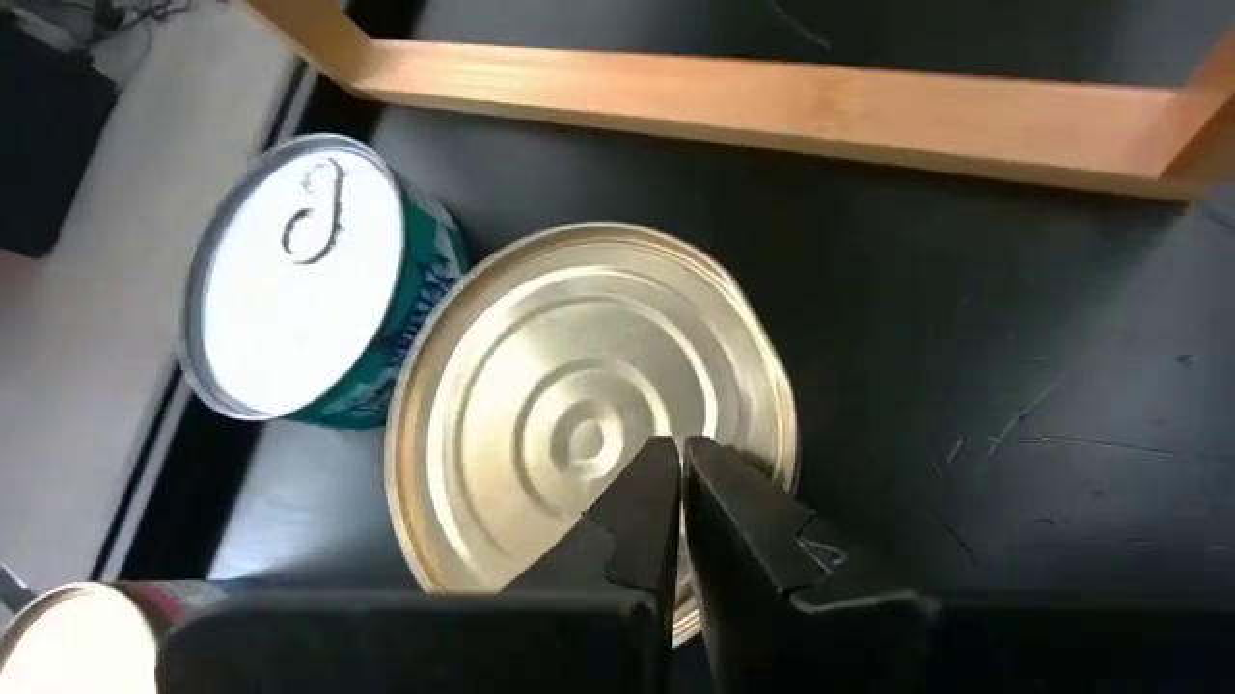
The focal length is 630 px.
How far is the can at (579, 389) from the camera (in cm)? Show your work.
Physical size ≈ 7.5 cm
Opposite edges: (386, 456), (760, 328)
Apparent size = sqrt((760 - 386)^2 + (456 - 328)^2) = 395 px
Depth = focal length * physical size / apparent size = 630 * 7.5 / 395 = 12.0 cm
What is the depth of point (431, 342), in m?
0.126
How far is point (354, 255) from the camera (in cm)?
16.7
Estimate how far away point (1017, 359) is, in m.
0.131
